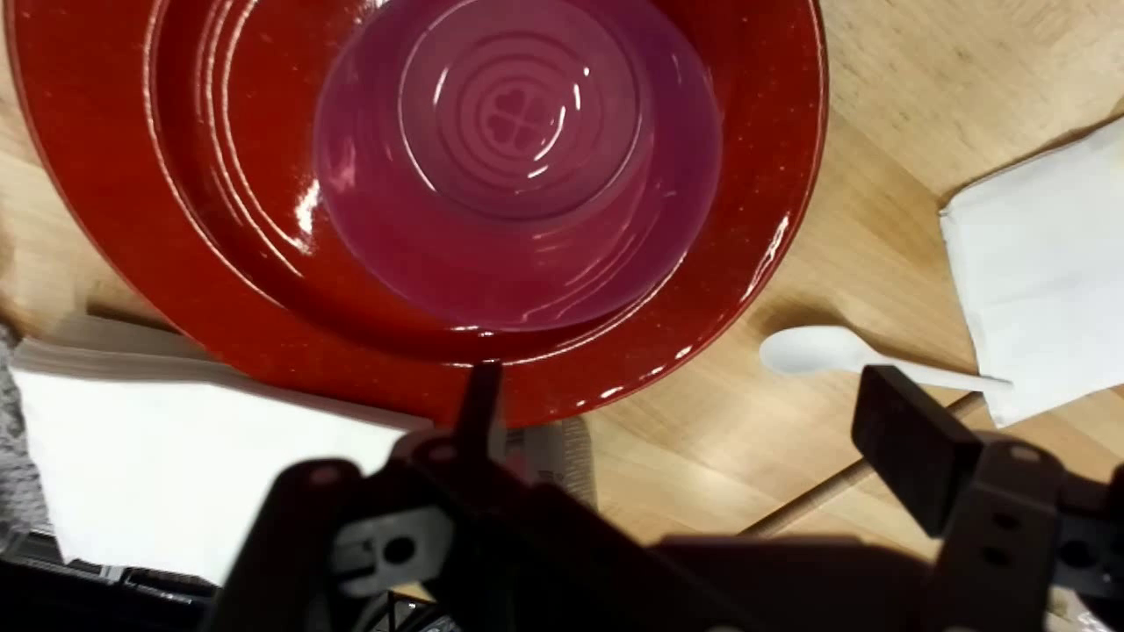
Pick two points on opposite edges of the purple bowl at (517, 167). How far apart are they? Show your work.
Physical size ~ 14.4 cm
Edge pixels: (313, 167), (718, 167)
Size in pixels = 718 - 313 = 405 px
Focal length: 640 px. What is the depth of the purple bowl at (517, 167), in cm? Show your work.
Distance = focal length * physical size / size in pixels = 640 * 14.4 / 405 = 22.8 cm
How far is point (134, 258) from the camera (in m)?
0.240
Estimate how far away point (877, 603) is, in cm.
8.3
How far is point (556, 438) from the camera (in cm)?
31.2
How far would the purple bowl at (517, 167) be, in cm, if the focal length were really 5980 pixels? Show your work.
Distance = focal length * physical size / size in pixels = 5980 * 14.4 / 405 = 212.6 cm
